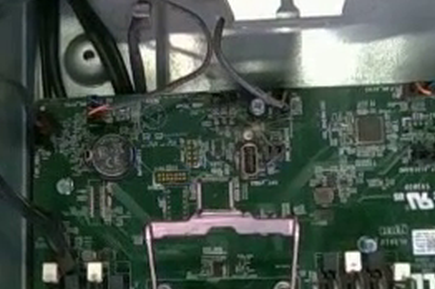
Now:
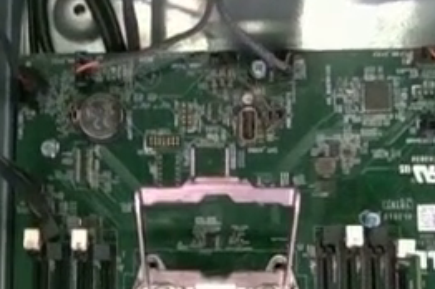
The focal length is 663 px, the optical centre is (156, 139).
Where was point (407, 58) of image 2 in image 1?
[397, 93]
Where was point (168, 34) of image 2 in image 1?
[172, 76]
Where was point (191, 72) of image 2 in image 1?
[195, 111]
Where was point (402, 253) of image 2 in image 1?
[398, 276]
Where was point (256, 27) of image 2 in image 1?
[255, 67]
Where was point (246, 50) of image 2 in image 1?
[245, 90]
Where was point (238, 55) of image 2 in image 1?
[238, 94]
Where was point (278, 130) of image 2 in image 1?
[278, 163]
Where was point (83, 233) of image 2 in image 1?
[98, 265]
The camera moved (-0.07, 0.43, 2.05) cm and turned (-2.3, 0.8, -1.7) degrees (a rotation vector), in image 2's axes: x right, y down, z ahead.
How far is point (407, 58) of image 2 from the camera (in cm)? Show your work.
Same point in image 1: (397, 93)
Lens distortion: small
With the camera's turn undone = (397, 93) rotated by (2.3, -0.8, 1.7) degrees = (389, 74)
Parallax in x = 389 - 407 = -18 px
Pixels from centre = 389 - 156 = 233 px
Depth = (focal length * move right - pixels from centre * move ahead) / parallax = (663 * (-0.07) - 233 * 2.05) / (-18) = (-46.41 - 477.65) / (-18) = -524.06 / (-18) = 29.1 cm
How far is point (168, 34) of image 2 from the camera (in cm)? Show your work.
Same point in image 1: (172, 76)
Lens distortion: small
With the camera's turn undone = (172, 76) rotated by (2.3, -0.8, 1.7) degrees = (165, 49)
Parallax in y = 49 - 34 = 15 px
Pixels from centre = 49 - 139 = -90 px
Depth = (focal length * move down - pixels from centre * move ahead) / parallax = (663 * 0.43 - (-90) * 2.05) / 15 = (285.09 - (-184.5)) / 15 = 469.59 / 15 = 31.3 cm
